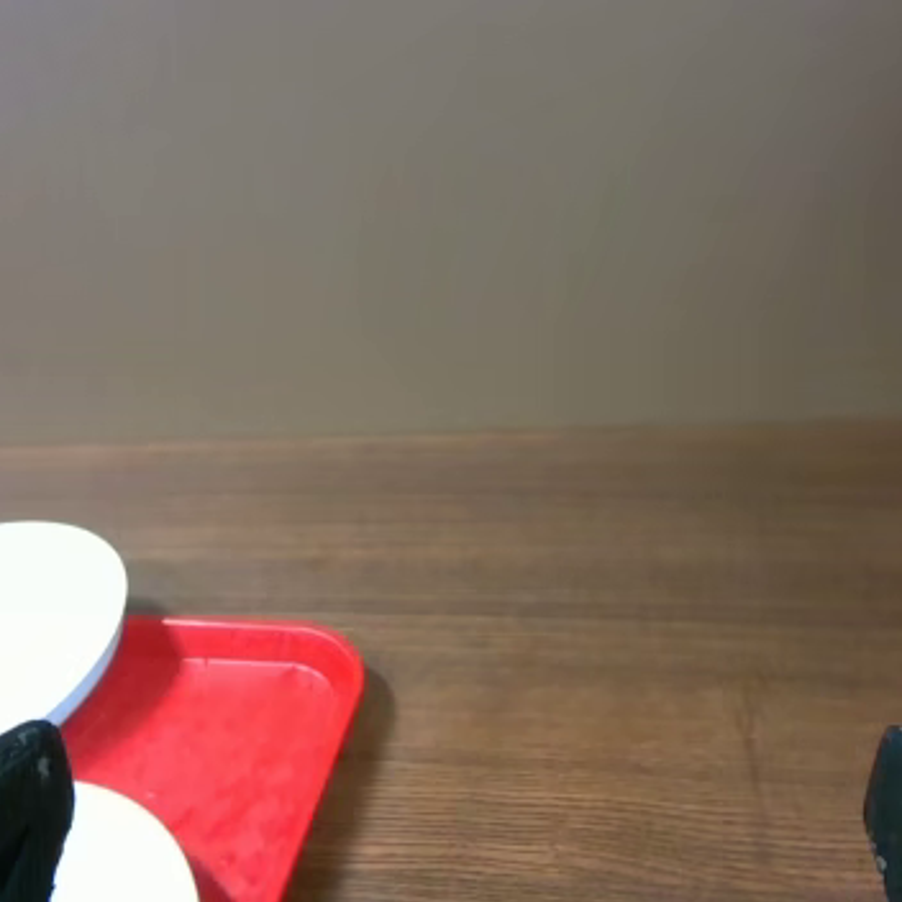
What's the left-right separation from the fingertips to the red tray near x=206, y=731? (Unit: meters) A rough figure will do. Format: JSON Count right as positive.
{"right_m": -0.11}
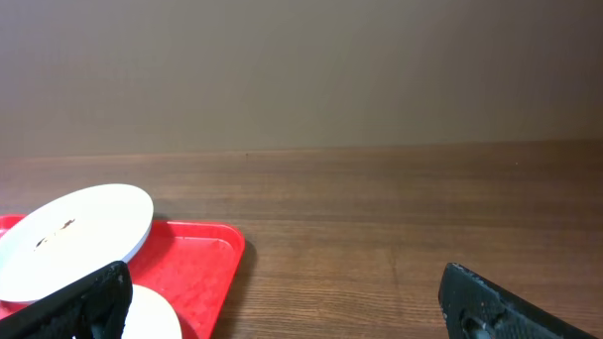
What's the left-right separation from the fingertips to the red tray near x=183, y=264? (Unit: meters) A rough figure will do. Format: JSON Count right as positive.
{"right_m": -0.11}
